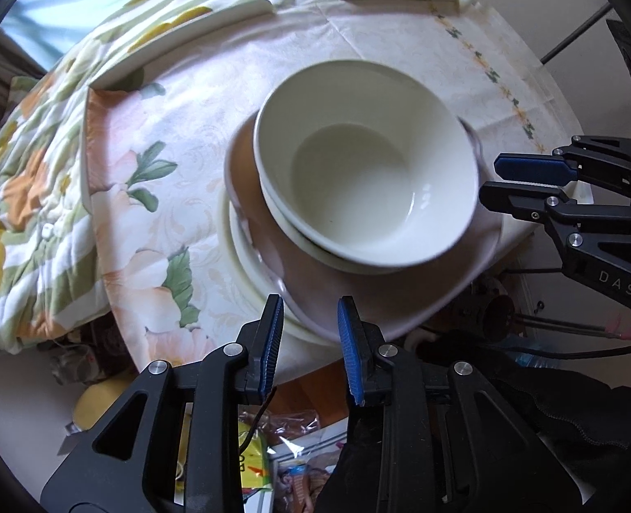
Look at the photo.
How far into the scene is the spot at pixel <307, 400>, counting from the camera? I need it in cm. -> 91.0 cm
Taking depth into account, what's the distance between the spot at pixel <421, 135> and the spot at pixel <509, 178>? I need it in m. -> 0.065 m
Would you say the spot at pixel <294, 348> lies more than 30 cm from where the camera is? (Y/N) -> N
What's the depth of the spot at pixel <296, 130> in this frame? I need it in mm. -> 130 mm
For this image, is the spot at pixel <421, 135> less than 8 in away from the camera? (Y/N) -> Y
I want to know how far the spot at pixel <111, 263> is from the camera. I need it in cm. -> 18.6 cm
